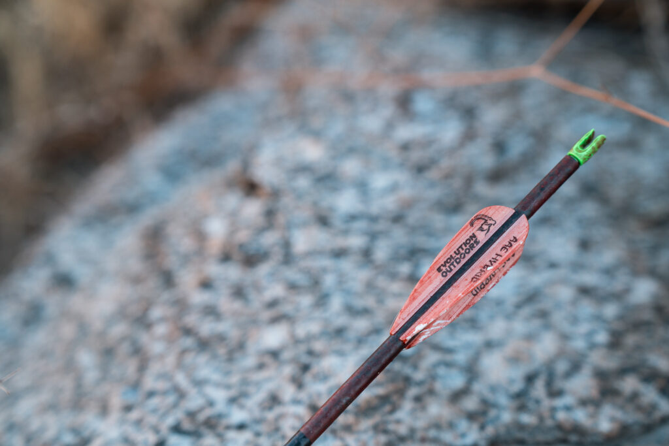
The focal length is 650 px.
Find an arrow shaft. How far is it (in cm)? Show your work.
Location: (547, 186)
Edge pixels: (522, 212), (575, 159)
Apparent size = sqrt((575 - 522)**2 + (212 - 159)**2) = 75 px
True size ~ 2.8 cm
Distance from the camera = focal length * true size / apparent size = 650 * 2.8 / 75 = 24.3 cm
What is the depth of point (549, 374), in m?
0.316
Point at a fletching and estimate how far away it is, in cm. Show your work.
Location: (464, 271)
Edge pixels: (400, 339), (517, 213)
Apparent size = sqrt((517 - 400)**2 + (339 - 213)**2) = 172 px
True size ~ 6.6 cm
Distance from the camera = focal length * true size / apparent size = 650 * 6.6 / 172 = 24.9 cm
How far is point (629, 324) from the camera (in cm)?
33.6
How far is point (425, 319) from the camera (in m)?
0.247
